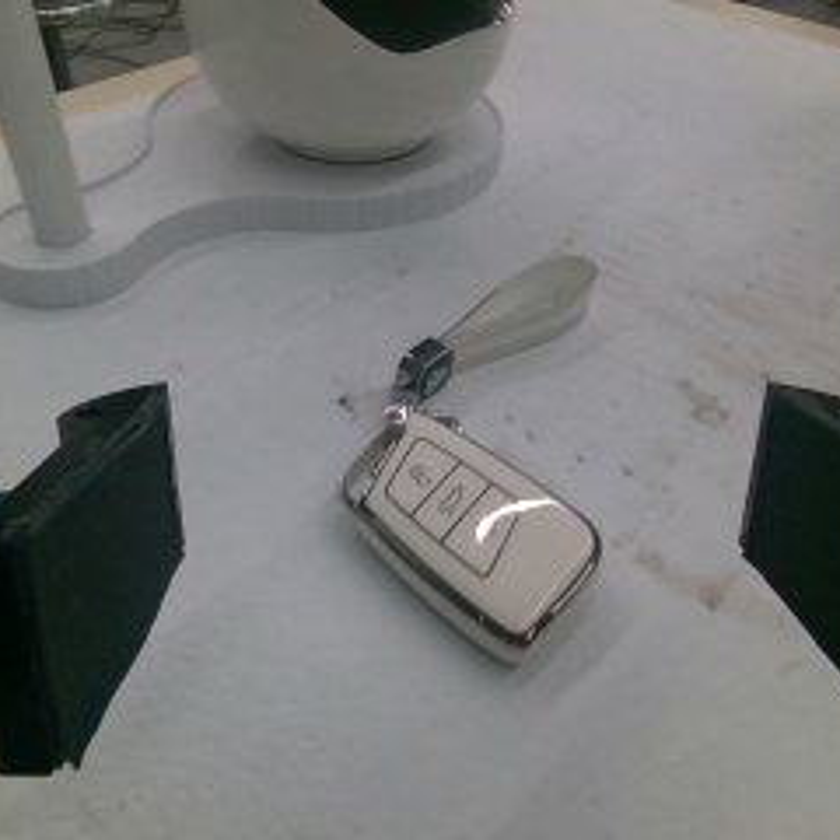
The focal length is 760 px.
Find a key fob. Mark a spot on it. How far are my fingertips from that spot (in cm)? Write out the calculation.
Where the fingertips would meet: pixel (460, 470), depth ≈ 11.4 cm
Key fob: pixel (491, 547), depth ≈ 18.4 cm
Forward = object depth − fingertip depth = 18.4 − 11.4 = 7.0 cm
Right of the fingertips ≈ 1.4 cm
Down from the fingertips ≈ 2.3 cm
Straight-line distance = √(forward² + right² + down²) = √(7.0² + 1.4² + 2.3²) = 7.5 cm
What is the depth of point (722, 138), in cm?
39.8
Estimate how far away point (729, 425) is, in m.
0.243
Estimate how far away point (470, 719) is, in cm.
17.2
